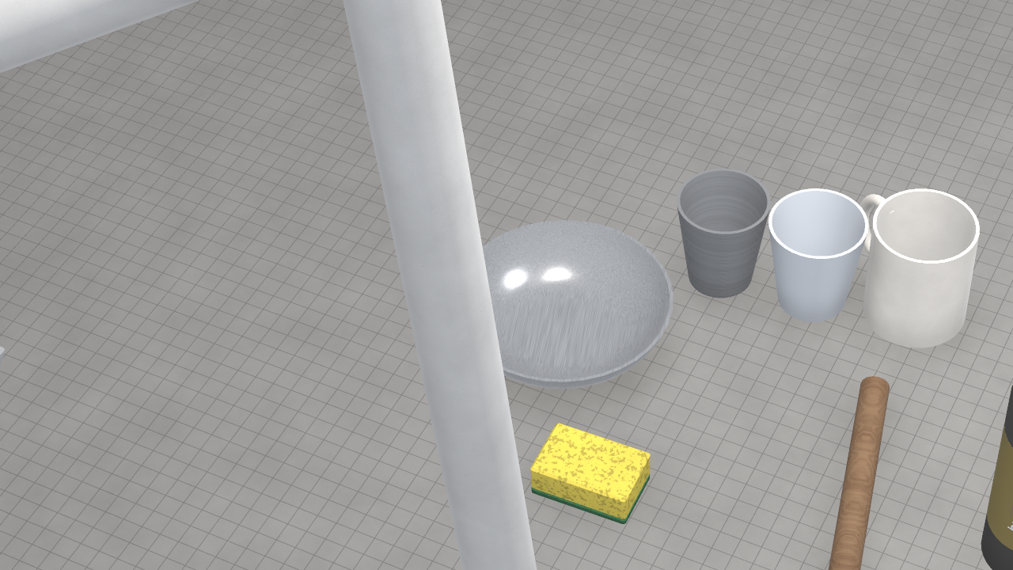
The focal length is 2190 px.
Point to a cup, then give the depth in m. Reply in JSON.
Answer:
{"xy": [817, 235], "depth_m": 1.963}

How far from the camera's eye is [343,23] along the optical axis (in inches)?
89.13

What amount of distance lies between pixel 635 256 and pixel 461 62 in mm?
356

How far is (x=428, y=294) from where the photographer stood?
4.059 ft

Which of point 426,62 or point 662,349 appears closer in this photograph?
point 426,62

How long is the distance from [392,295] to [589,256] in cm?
18.3

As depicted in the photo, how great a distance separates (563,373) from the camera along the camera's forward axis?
1917 millimetres

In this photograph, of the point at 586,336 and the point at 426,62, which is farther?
the point at 586,336

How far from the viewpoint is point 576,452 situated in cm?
181.9

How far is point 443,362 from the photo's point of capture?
1.28 metres

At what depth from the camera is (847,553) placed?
1.75 m

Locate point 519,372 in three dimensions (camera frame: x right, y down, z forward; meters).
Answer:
(0.011, 0.076, 1.910)

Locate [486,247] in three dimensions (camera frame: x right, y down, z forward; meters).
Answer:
(-0.018, -0.034, 1.966)

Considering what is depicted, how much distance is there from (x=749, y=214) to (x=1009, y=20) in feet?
1.44

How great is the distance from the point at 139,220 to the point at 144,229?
0.01 meters

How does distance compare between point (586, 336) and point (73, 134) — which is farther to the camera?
point (73, 134)

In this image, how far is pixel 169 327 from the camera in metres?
1.98

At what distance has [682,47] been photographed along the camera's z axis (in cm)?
221.7
